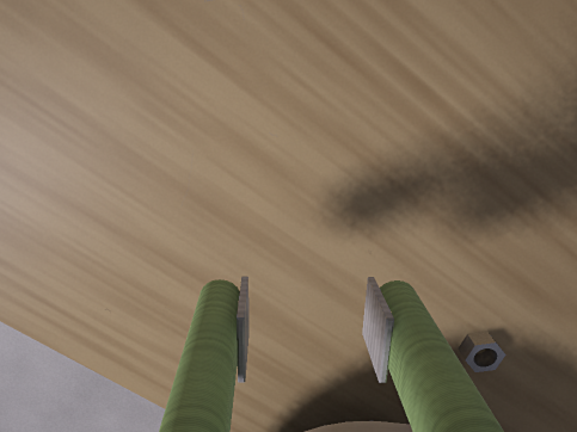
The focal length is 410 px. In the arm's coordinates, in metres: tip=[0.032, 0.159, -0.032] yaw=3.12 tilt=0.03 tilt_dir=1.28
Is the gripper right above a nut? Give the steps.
Nut: pixel (484, 357)
Spot straight below the gripper: (298, 238)
Error right in the image ≈ 0.073 m
Error up in the image ≈ -0.048 m
Image right, in the arm's axes = (cos(yaw), sin(yaw)) = (cos(3.12), sin(3.12)) = (-1.000, 0.022)
Image up, in the arm's axes = (-sin(yaw), cos(yaw)) = (-0.022, -1.000)
Move = error right × image right + error up × image up = 0.073 × (-1.000, 0.022) + (-0.048) × (-0.022, -1.000) = (-0.072, 0.050) m
New position = tip + move = (0.032, 0.159) + (-0.072, 0.050) = (-0.040, 0.209) m
Distance to move = √((-0.072)² + 0.050²) = 0.088 m
Lined up (within 0.02 m)? 0.088 ≥ 0.02, so no
